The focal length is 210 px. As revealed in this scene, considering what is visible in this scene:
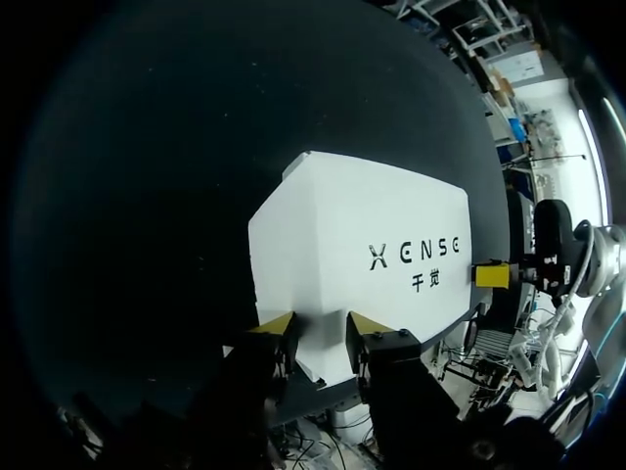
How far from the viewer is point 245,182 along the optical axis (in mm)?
129

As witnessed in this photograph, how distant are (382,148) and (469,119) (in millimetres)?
365

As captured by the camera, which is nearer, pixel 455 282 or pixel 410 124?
pixel 455 282

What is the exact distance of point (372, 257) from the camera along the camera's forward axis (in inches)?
4.81

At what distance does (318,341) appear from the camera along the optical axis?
10.9 centimetres

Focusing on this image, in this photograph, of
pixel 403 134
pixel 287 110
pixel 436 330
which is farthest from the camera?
pixel 403 134

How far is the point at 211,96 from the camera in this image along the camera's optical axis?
112mm

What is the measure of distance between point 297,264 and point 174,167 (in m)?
0.11

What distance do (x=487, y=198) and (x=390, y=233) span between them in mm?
381

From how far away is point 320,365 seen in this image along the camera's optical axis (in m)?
0.11

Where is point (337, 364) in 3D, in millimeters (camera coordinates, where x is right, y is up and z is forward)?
(10, -77, 112)

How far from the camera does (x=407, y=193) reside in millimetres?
140

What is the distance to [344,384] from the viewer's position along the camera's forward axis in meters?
0.17

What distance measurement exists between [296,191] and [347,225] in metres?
0.03

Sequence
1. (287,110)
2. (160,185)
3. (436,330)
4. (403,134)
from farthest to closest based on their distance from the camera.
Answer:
(403,134), (436,330), (287,110), (160,185)

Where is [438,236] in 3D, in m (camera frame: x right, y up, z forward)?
(0.101, 0.005, 0.159)

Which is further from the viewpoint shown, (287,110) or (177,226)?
(287,110)

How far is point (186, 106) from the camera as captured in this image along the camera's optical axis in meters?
0.10

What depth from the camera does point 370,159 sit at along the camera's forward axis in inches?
6.97

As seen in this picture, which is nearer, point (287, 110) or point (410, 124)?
point (287, 110)

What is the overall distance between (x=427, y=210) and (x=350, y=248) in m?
0.09

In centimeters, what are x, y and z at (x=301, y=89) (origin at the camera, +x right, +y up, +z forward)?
(-1.8, 13.5, 14.6)

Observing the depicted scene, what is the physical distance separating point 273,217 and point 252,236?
0.075ft
